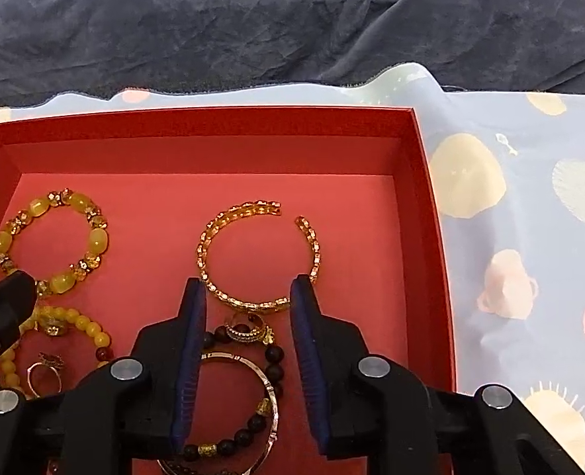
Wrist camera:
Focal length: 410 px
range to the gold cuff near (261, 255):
0.196 metres
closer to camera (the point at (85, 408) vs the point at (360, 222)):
The point at (85, 408)
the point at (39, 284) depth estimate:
0.183 metres
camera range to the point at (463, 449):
0.071 metres
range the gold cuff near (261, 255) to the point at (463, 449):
0.139 metres
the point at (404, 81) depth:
0.229 metres
